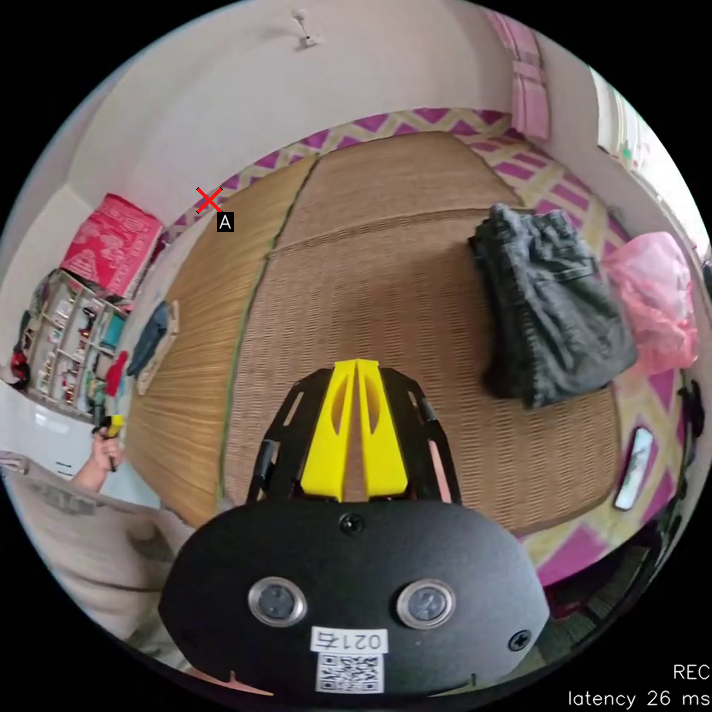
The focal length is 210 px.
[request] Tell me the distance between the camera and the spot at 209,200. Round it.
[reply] about 119 cm
